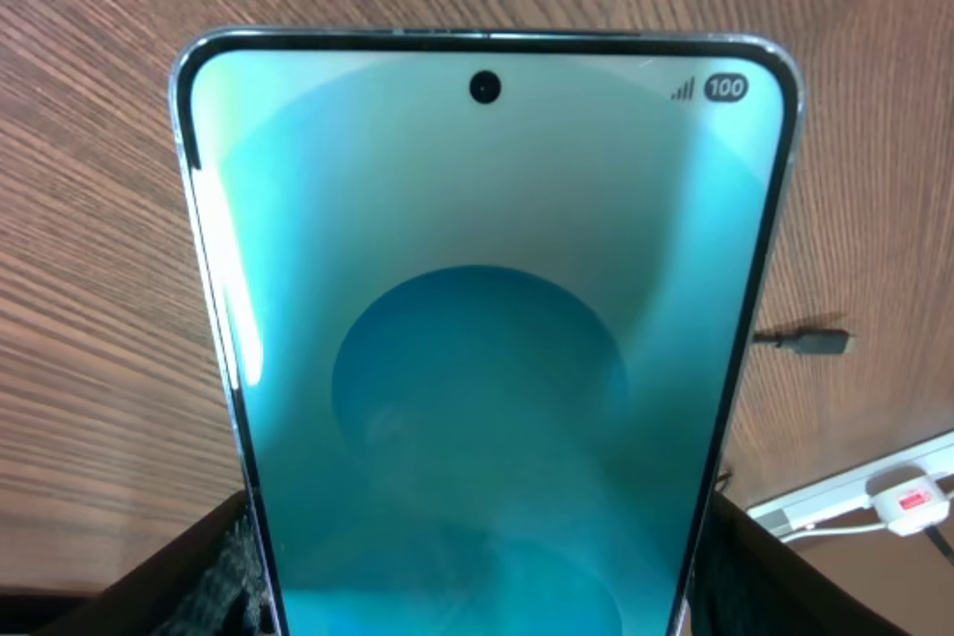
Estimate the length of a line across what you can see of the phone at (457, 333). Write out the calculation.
Actual span: about 7.0 cm
Edge pixels: (214, 333), (748, 333)
Span in pixels = 748 - 214 = 534 px
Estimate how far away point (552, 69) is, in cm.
6.3
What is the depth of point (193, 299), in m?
0.16
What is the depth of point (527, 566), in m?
0.09
